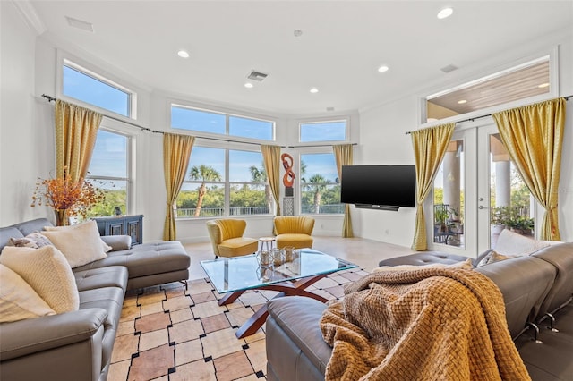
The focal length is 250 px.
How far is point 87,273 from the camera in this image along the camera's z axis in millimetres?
2266

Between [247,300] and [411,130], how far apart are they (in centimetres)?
450

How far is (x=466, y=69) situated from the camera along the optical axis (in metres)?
4.08

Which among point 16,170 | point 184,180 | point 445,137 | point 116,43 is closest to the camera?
point 16,170

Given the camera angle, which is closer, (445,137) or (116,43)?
(116,43)

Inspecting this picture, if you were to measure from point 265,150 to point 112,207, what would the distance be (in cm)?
344

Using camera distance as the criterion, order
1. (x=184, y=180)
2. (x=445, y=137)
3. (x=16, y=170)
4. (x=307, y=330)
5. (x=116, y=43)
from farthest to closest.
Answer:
(x=184, y=180)
(x=445, y=137)
(x=116, y=43)
(x=16, y=170)
(x=307, y=330)

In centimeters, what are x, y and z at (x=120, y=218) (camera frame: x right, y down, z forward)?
(-266, 45, 397)

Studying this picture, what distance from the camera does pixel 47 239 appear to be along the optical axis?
7.19ft

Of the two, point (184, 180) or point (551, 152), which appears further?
point (184, 180)

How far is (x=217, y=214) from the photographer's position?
5938mm

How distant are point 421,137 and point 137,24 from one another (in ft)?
16.0

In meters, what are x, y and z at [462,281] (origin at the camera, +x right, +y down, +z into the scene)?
(0.55, 0.28, 0.78)

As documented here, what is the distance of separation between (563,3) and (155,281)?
17.8 ft

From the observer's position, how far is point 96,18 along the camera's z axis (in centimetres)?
297

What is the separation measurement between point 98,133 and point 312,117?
4.62m

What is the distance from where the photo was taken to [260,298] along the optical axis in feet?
9.00

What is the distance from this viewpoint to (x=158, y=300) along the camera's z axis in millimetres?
2672

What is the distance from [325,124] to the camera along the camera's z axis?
6.57m

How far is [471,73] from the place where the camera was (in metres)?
4.11

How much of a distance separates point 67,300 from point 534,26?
5401 millimetres

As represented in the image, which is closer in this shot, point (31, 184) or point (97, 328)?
point (97, 328)

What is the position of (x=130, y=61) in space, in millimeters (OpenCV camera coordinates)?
(-2473, -2047, 3926)
